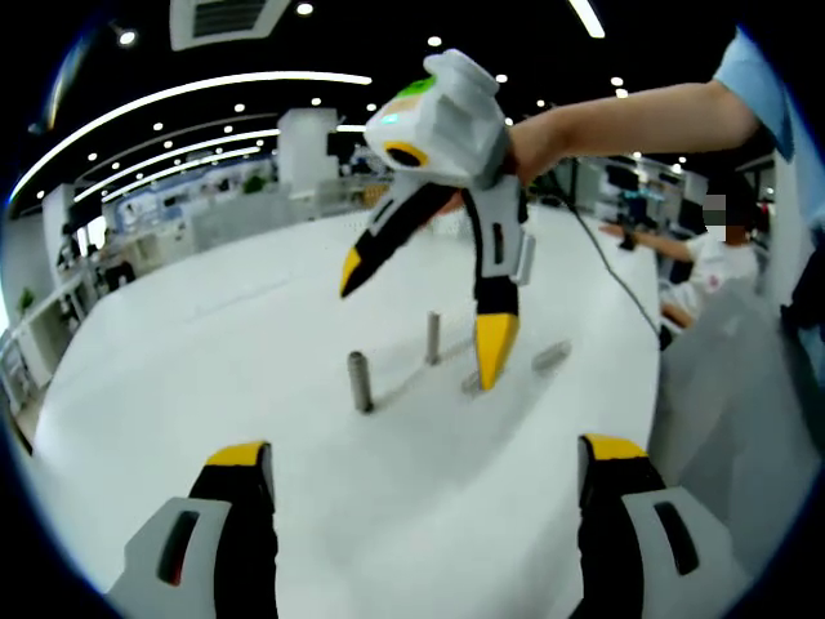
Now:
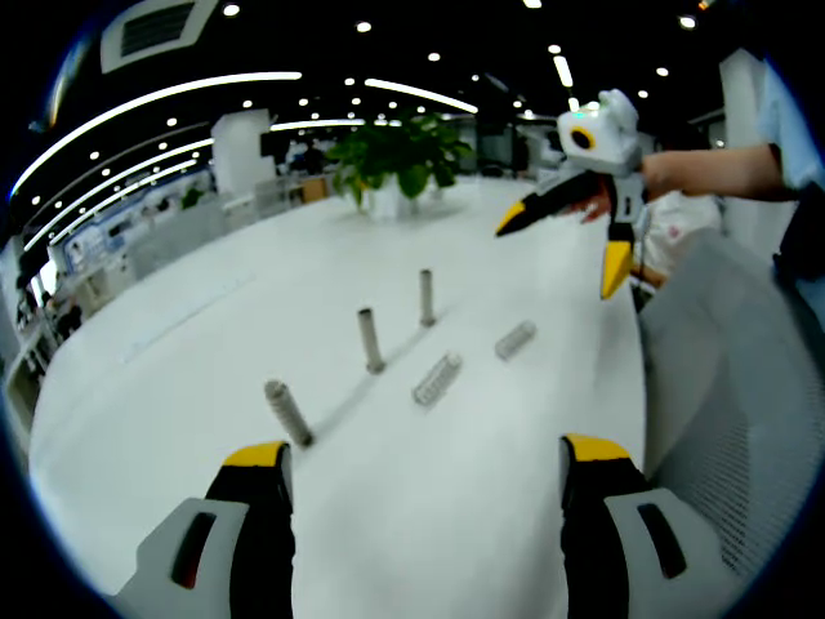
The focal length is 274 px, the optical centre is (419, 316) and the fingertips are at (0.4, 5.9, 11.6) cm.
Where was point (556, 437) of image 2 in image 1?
[576, 437]
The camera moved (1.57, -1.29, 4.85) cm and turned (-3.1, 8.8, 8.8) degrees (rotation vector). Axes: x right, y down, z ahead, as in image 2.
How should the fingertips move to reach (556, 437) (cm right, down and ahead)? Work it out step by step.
In image 1: (576, 437)
Lens distortion: large, but it mostly cancels out here
Without the rotation = (576, 437) rotated by (3.1, -8.8, -8.8) degrees = (536, 392)
Parallax in y = 392 − 437 = -45 px
Pixels from centre = 392 − 316 = 76 px
Depth = (focal length × move down − pixels from centre × move ahead) ÷ parallax = (274 × (-1.29) − 76 × 4.85) ÷ (-45) = (-353.46 − 368.6) ÷ (-45) = -722.06 ÷ (-45) = 16.0 cm
Right of the camera ≈ 9.5 cm
Down from the camera ≈ 8.5 cm
From the fingertips = (right, down, depth) − fingertips = (9.5, 8.5, 16.0) − (0.4, 5.9, 11.6) = (9.1, 2.6, 4.4) cm
Between the fingers? no
